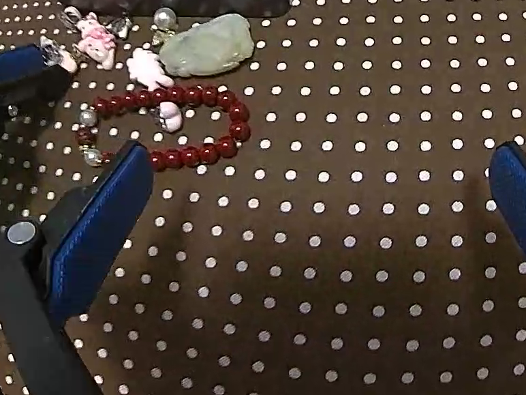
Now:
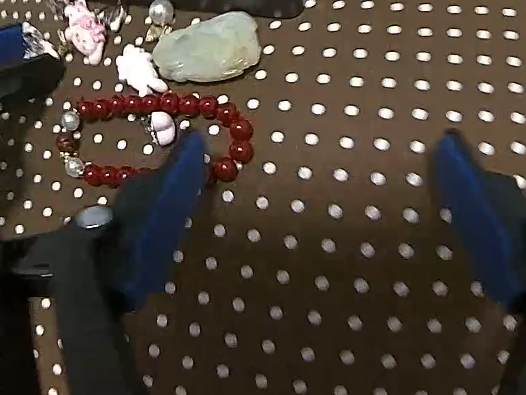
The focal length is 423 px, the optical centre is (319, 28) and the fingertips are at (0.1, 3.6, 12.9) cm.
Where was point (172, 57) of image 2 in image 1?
[176, 56]
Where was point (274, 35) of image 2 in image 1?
[265, 31]
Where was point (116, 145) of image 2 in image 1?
[130, 136]
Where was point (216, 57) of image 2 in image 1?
[214, 54]
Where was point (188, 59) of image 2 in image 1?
[190, 57]
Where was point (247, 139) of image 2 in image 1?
[245, 120]
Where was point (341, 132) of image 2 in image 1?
[328, 109]
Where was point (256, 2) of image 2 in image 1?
[248, 4]
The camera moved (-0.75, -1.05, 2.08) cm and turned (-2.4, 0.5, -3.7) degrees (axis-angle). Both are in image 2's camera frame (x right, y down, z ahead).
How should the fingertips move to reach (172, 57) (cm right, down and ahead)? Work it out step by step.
Same point in image 1: (176, 56)
Lens distortion: small
Corrected for the turn = (176, 56) rotated by (2.4, -0.5, 3.7) degrees = (171, 29)
Parallax in y = 29 - 57 = -28 px
Pixels from centre = 29 - 28 = 1 px
Depth = (focal length × move down - pixels from centre × move ahead) / parallax = (423 × (-1.05) - 1 × 2.08) / (-28) = (-444.15 - 2.08) / (-28) = -446.23 / (-28) = 15.9 cm
Right of the camera ≈ -5.8 cm
Down from the camera ≈ 1.1 cm
Offset = (right, down, depth) - fingertips = (-5.8, 1.1, 15.9) - (0.1, 3.6, 12.9) = (-5.9, -2.5, 3.0) cm
Is that point where the fingertips would close? no
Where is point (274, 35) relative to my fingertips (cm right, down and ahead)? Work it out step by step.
Same point in image 1: (265, 31)
Lens distortion: small
Corrected for the turn = (265, 31) rotated by (2.4, -0.5, 3.7) degrees = (262, 10)
Parallax in y = 10 - 35 = -25 px
Pixels from centre = 10 - 28 = -18 px
Depth = (focal length × move down - pixels from centre × move ahead) / parallax = (423 × (-1.05) - (-18) × 2.08) / (-25) = (-444.15 - (-37.44)) / (-25) = -406.71 / (-25) = 16.3 cm
Right of the camera = (x - centre x) × depth / focal length = (274 - 319) × 16.3 / 423 = -1.7 cm
Down from the camera = (y - centre y) × depth / focal length = (35 - 28) × 16.3 / 423 = 0.3 cm
Offset = (right, down, depth) - fingertips = (-1.7, 0.3, 16.3) - (0.1, 3.6, 12.9) = (-1.8, -3.3, 3.4) cm
Is that point where the fingertips would close? no
